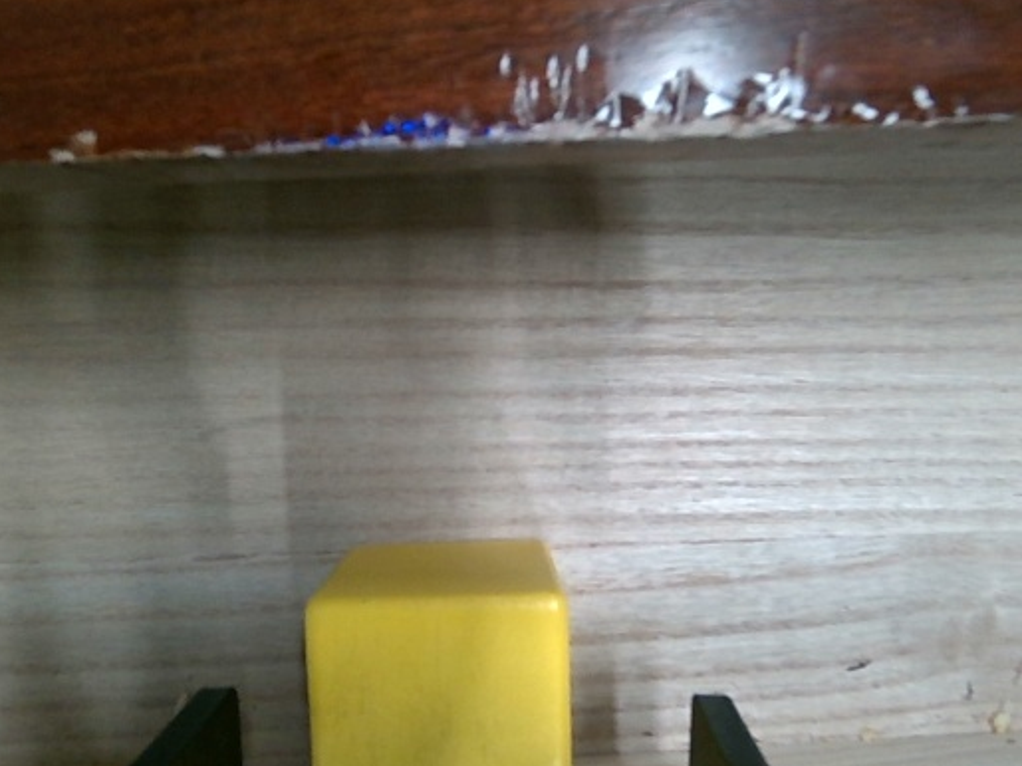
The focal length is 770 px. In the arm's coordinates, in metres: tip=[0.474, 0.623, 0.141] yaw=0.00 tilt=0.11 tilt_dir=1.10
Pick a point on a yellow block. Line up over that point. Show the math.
Yellow block: at (439, 695)
Where the gripper would land: (472, 713)
Error right in the picture ~ -0.006 m
Error up in the picture ~ 0.008 m
Picture right, in the arm's axes = (cos(yaw), sin(yaw)) = (cos(0.00), sin(0.00)) = (1.000, 0.000)
Picture up, in the arm's axes = (-sin(yaw), cos(yaw)) = (0.000, 1.000)
Move = error right * picture right + error up * picture up = -0.006 * (1.000, 0.000) + 0.008 * (0.000, 1.000) = (-0.006, 0.008) m
Target = tip + move = (0.474, 0.623) + (-0.006, 0.008) = (0.468, 0.631) m
Distance to move = sqrt((-0.006)**2 + 0.008**2) = 0.010 m
Lined up to begin with (within 0.02 m)? 0.010 < 0.02, so yes
